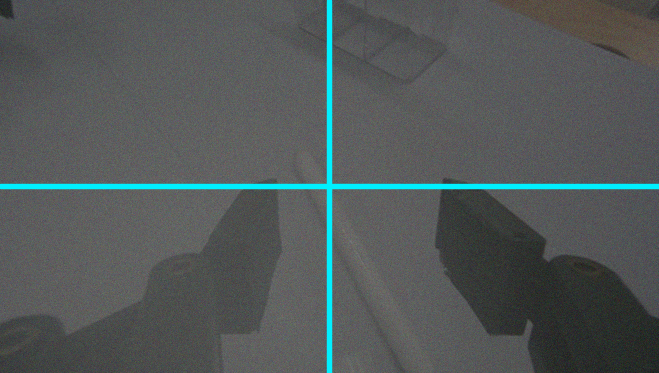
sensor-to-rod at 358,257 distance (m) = 0.181
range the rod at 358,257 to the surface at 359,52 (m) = 0.176
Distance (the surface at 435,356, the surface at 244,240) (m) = 0.136
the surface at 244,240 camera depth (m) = 0.070
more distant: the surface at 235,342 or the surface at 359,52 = surface at 359,52
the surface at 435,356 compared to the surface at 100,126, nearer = surface at 435,356
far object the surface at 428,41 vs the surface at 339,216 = surface at 428,41
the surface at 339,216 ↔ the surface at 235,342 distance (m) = 0.085
